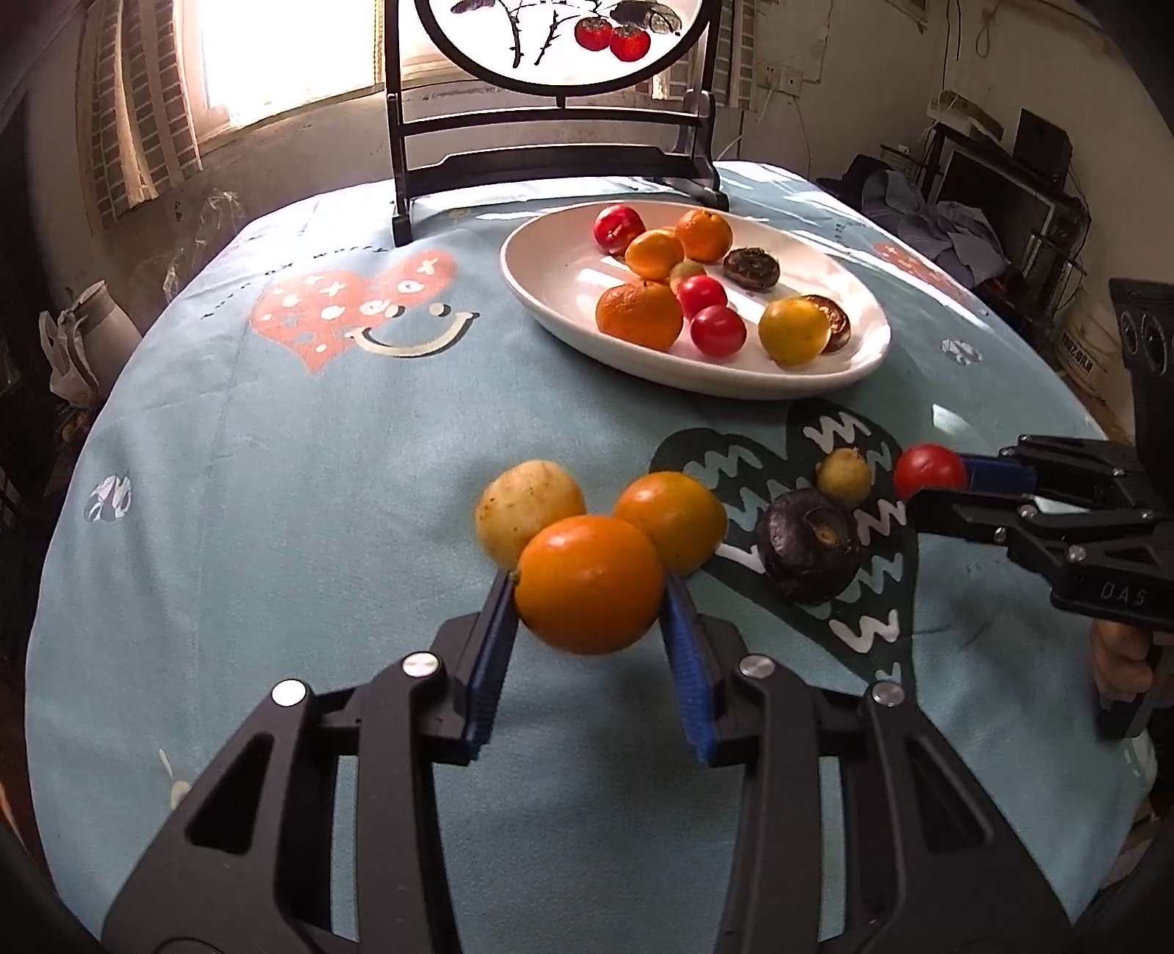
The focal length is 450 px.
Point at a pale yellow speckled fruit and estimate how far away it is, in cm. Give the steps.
Position in the image: (525, 505)
Opposite edges: (483, 549), (567, 471)
Apparent size = sqrt((567 - 483)**2 + (549 - 471)**2) = 115 px
Real size ~ 3.8 cm
Depth = focal length * real size / apparent size = 450 * 3.8 / 115 = 14.9 cm
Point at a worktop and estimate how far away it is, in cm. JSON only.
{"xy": [293, 478], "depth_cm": 17.0}
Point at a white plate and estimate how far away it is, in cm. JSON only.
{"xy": [557, 265], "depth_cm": 29.2}
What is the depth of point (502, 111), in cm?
34.4
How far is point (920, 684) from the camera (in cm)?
12.5
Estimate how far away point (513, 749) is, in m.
0.116
